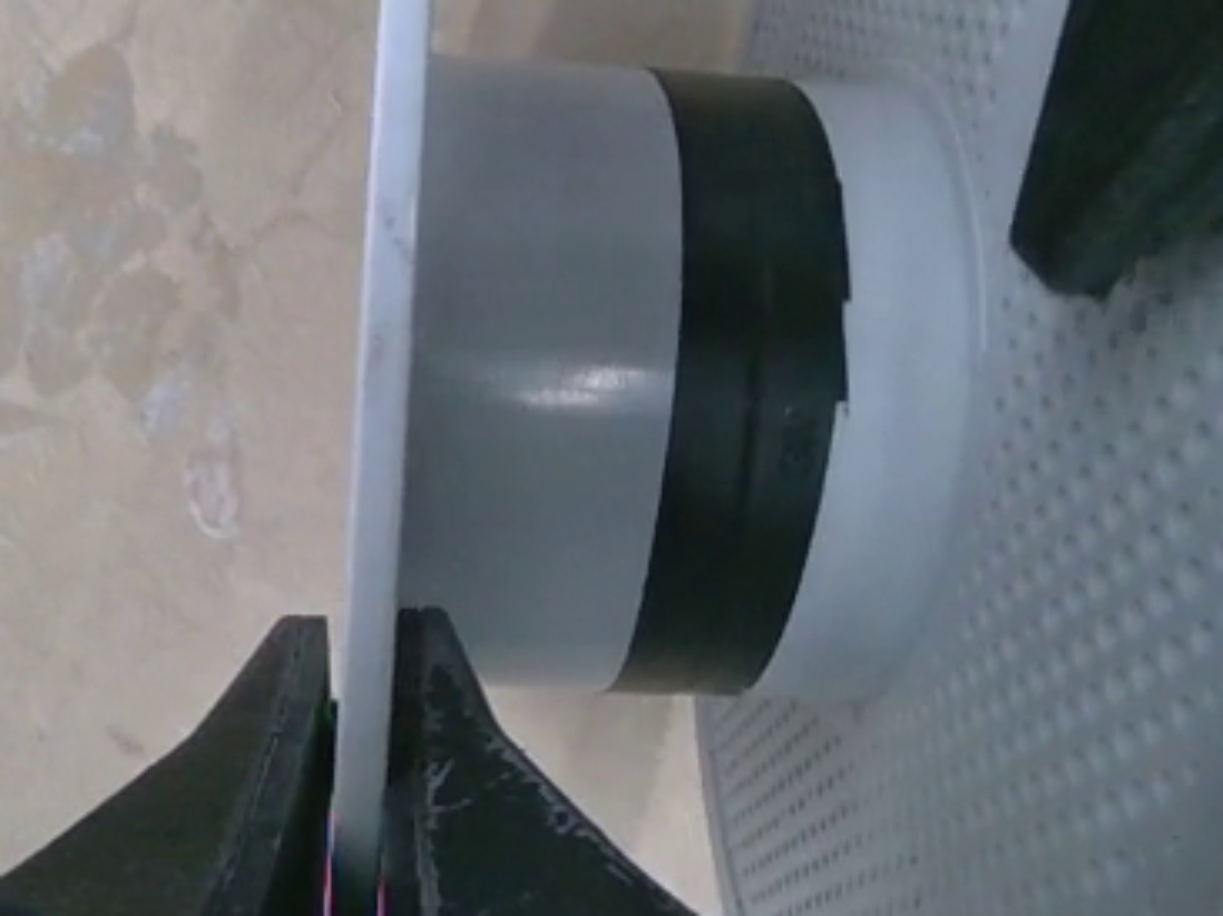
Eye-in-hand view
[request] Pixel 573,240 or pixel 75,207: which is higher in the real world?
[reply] pixel 573,240
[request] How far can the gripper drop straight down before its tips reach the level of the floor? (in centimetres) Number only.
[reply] 15
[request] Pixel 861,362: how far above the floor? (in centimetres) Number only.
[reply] 14
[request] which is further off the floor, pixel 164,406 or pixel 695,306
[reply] pixel 695,306
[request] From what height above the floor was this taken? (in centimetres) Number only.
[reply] 30
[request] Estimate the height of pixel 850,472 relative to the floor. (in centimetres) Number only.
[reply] 14
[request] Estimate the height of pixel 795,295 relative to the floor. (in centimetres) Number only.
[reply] 14
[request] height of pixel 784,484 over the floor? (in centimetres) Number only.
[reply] 14
